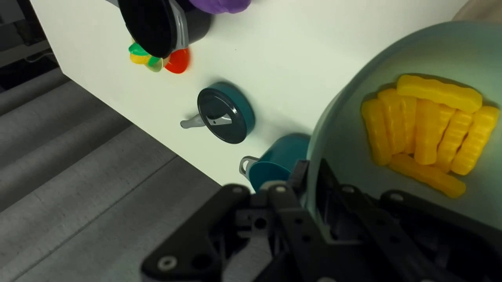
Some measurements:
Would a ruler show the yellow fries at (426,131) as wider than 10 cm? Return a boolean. false
